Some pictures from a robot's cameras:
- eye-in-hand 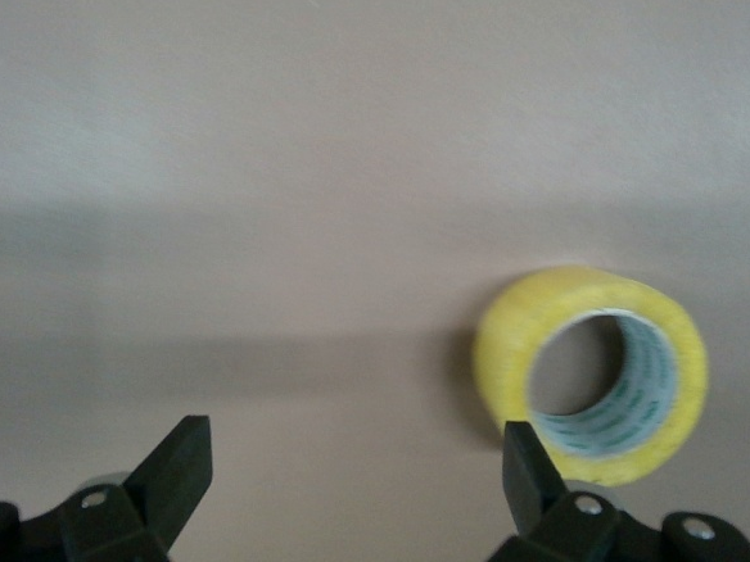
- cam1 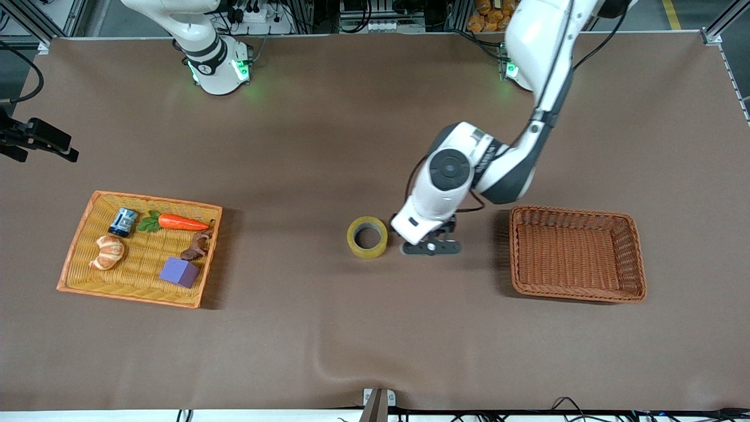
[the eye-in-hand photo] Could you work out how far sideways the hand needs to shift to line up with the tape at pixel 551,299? The left/right gap between the gripper fingers and the tape at pixel 551,299 measures 8.8 cm to the right.
